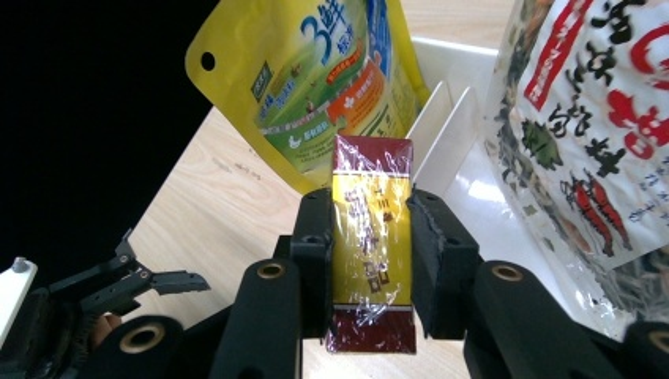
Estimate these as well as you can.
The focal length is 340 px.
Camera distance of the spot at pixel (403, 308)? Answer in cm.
9.0 cm
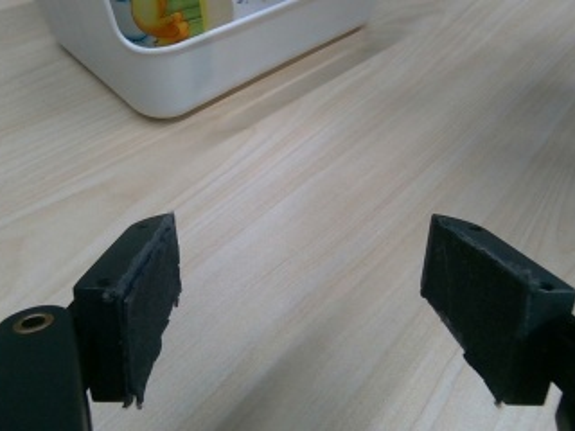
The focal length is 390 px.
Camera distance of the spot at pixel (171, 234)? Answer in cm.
9.5 cm
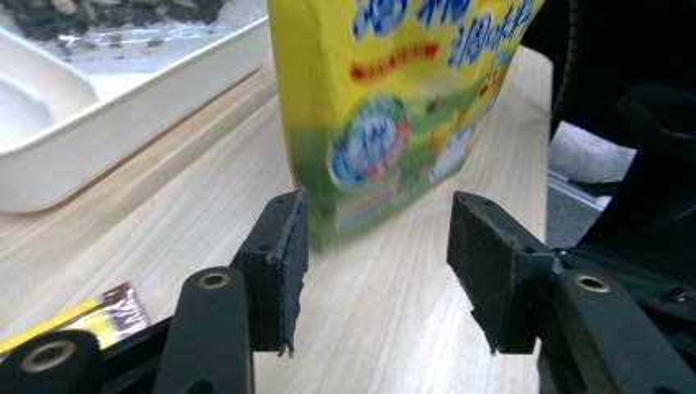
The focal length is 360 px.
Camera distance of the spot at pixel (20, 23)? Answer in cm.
21.6 cm
